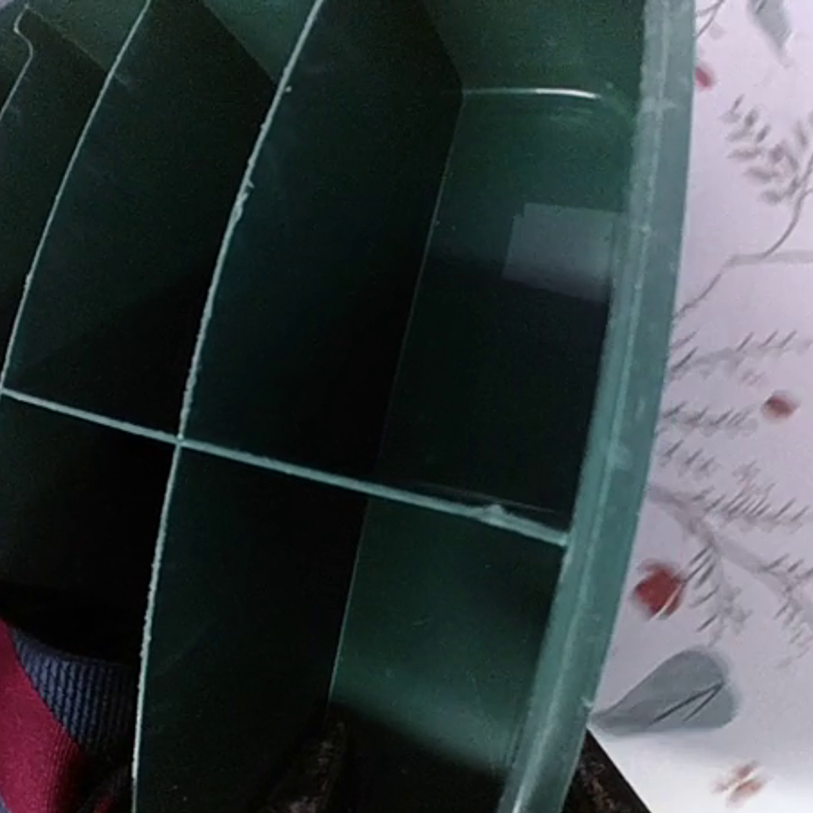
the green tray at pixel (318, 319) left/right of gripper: left
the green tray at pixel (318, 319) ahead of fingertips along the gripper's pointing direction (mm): 44
